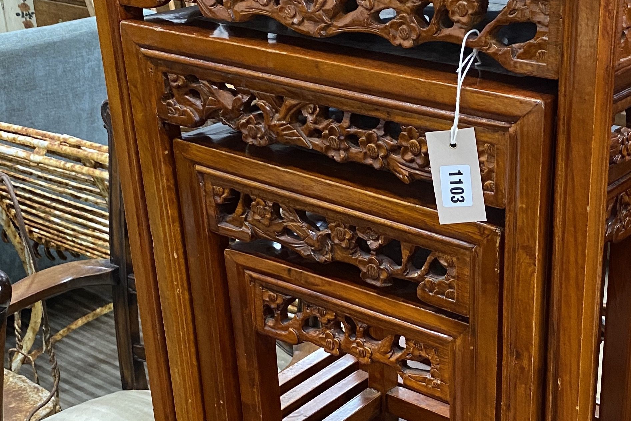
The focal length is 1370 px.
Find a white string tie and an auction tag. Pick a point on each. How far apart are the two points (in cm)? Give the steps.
White string tie: at (460, 78), depth ≈ 103.8 cm
Auction tag: at (456, 176), depth ≈ 106.4 cm
Offset across the image ≈ 7.2 cm
Depth offset = 106.4 - 103.8 = 2.6 cm
Total distance = √(offset across the image² + depth offset²) = √(7.2² + 2.6²) = 7.7 cm
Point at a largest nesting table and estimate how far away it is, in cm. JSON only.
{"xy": [357, 199], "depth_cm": 115.8}
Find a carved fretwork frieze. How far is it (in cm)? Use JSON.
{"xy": [345, 4], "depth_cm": 111.7}
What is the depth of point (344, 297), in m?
1.227
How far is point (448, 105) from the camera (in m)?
1.061
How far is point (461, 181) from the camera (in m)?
1.065
